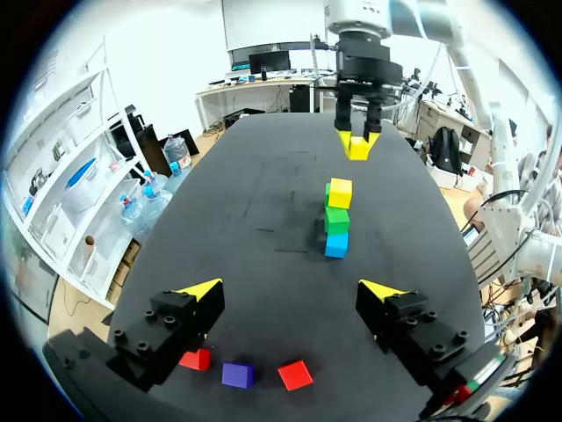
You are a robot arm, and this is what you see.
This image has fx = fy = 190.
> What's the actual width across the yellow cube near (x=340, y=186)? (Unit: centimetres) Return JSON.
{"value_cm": 3.1}
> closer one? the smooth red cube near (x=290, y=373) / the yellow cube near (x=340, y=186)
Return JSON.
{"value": "smooth red cube"}
